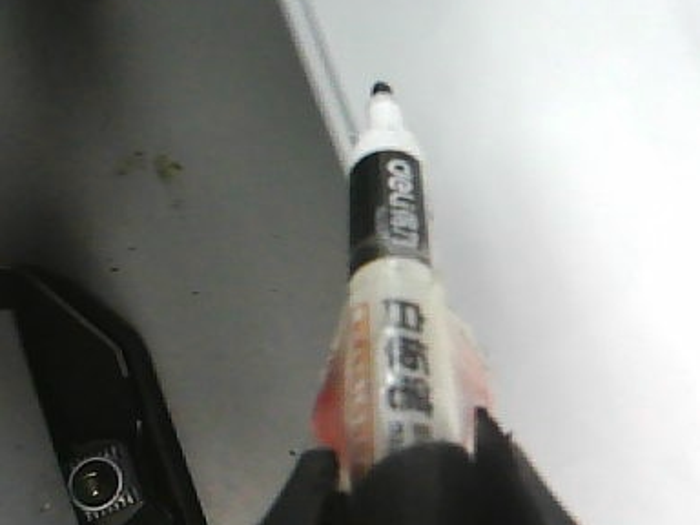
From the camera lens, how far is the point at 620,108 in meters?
0.333

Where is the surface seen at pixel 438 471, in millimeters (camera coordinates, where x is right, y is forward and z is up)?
(10, 103, -24)

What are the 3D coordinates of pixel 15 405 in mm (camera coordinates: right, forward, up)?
(-306, 846, -131)

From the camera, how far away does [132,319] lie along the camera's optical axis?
43.31 inches

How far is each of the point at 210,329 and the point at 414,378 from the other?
39.05 inches

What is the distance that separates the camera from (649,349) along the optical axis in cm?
33.6

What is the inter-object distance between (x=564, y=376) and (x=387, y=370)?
257 millimetres

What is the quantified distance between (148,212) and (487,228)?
0.802 meters

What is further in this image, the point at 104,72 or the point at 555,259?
the point at 104,72

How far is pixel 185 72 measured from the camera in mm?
1176

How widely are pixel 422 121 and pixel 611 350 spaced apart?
0.138 meters

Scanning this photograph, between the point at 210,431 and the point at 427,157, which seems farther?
the point at 210,431

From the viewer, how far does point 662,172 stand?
1.059ft

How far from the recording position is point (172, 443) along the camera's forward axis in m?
1.047

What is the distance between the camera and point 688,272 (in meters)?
0.320

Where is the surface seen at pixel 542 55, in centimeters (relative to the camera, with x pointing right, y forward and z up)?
(7.7, 35.7, 8.3)

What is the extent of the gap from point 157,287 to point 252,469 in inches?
9.81

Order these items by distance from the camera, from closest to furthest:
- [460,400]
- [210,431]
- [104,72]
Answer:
[460,400]
[210,431]
[104,72]

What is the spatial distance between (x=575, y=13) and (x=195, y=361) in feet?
2.716

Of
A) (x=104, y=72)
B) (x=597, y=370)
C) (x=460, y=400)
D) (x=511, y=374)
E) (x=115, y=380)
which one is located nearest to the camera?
(x=460, y=400)

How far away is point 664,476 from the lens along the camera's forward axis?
33.9cm

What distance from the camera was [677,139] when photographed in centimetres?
31.7

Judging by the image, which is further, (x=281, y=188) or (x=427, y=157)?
(x=281, y=188)
